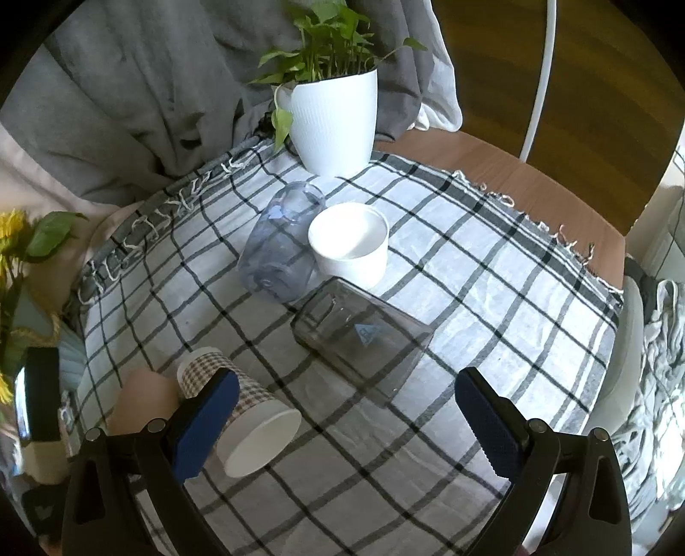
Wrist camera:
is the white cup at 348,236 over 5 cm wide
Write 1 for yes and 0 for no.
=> 1
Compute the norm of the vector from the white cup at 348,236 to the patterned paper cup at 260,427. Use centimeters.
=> ~16 cm.
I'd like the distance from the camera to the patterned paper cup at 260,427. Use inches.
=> ~6 in.
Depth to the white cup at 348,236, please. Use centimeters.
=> ~22 cm.
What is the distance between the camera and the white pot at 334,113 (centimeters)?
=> ~26 cm.
